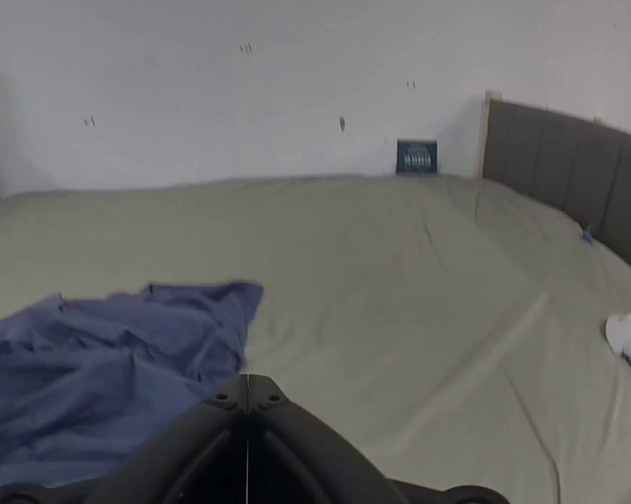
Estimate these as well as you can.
From where the camera stands, is the spot at 186,0 or the spot at 280,334 closer? Tell me briefly. The nearer one is the spot at 280,334.
The spot at 206,155 to the spot at 251,141, how far? Tell me briefly. Close to 177 millimetres.
Tell me the distance from the camera to the spot at 2,426. Tell me briefly. It's about 220 millimetres away.
depth check: the spot at 206,155 beyond the spot at 204,417? Return a boolean. True
